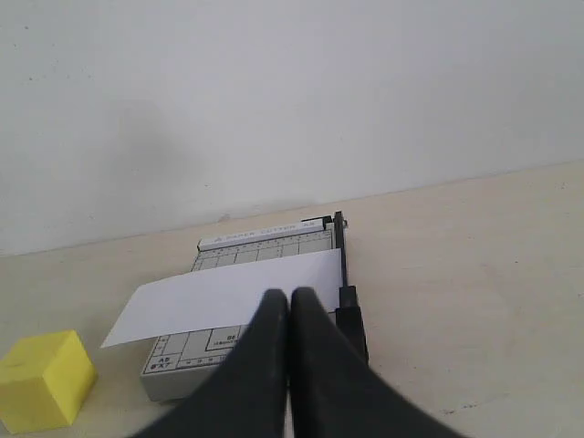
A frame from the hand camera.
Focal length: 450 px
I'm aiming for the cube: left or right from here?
left
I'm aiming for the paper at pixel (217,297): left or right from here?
left
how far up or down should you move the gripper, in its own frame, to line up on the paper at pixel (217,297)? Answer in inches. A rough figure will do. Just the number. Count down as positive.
8
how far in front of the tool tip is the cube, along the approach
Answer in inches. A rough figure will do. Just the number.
9
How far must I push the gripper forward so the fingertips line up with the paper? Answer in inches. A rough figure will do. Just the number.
12
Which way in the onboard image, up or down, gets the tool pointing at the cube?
down
